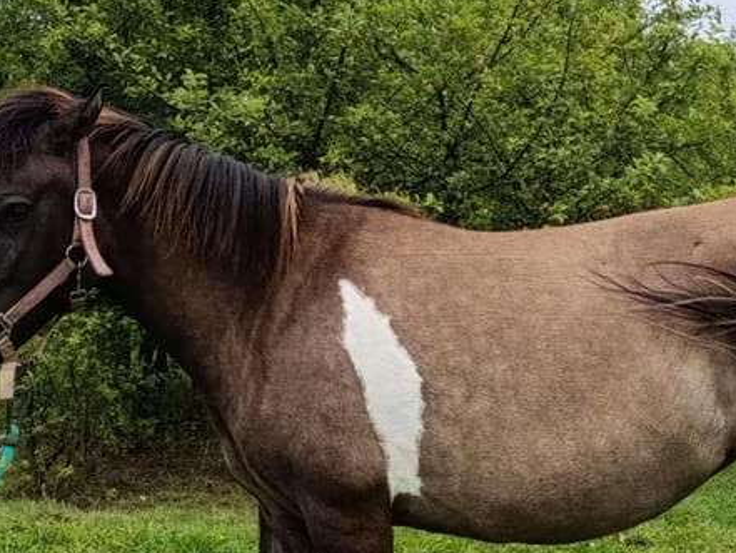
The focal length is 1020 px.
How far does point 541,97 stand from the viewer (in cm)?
673

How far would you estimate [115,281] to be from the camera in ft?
11.0

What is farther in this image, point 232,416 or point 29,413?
point 29,413

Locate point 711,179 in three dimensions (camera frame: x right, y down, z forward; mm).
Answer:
(2631, -746, 7608)

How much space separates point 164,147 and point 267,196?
1.16 ft

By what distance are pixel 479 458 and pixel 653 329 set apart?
2.11 ft

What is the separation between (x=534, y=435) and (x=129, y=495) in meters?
6.09

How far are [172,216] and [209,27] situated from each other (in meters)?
5.24

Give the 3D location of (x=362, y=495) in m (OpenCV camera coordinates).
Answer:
(-0.01, 0.65, 3.01)

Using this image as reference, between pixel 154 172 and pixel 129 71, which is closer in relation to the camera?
pixel 154 172

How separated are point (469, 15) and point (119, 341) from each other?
3.76 metres

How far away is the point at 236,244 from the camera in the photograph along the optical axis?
3.27 m

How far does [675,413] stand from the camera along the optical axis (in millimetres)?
2928

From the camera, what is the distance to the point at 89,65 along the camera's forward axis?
8050mm

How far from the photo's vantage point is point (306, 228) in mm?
3338

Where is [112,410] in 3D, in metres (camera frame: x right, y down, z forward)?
(-2.00, 1.06, 8.23)

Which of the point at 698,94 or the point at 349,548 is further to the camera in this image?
the point at 698,94

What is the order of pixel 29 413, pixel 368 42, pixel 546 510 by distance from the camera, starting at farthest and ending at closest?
pixel 29 413 > pixel 368 42 > pixel 546 510

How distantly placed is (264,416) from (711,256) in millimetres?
1447

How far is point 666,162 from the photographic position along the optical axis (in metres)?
6.42

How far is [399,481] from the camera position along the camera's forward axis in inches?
119

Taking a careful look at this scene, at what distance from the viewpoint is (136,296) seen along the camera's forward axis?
132 inches

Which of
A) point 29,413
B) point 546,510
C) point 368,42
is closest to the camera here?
point 546,510
